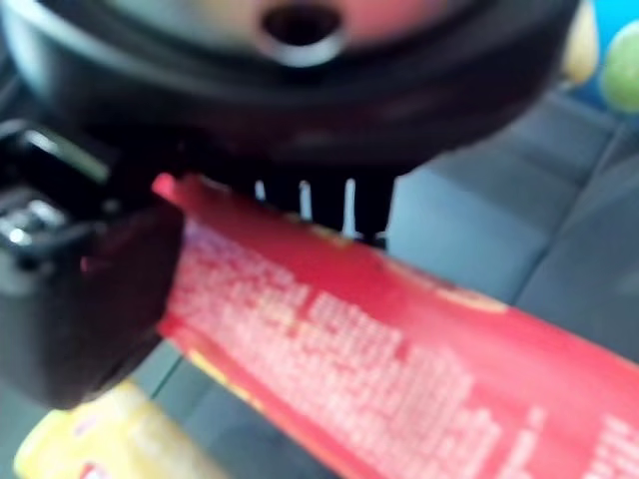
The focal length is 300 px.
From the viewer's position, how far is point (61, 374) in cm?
7.0

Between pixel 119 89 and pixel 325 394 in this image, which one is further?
pixel 325 394

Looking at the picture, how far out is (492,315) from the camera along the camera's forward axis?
70 mm

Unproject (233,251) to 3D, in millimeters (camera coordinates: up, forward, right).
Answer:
(-1, 79, -23)

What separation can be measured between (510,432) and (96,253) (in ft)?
0.287

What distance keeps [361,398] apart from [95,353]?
0.209 feet

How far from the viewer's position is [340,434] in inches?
2.54

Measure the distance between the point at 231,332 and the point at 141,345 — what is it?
1.07 inches

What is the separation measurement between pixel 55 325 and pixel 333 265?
0.199 feet

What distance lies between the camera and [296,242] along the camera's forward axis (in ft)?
0.260

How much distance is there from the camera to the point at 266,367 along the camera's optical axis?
0.073 meters

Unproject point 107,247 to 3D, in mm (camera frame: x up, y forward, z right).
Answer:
(0, 61, -43)

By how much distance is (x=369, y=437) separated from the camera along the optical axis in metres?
0.063

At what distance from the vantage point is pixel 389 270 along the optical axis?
75 millimetres

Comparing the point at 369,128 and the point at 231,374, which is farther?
the point at 231,374

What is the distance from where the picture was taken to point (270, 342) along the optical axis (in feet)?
0.240
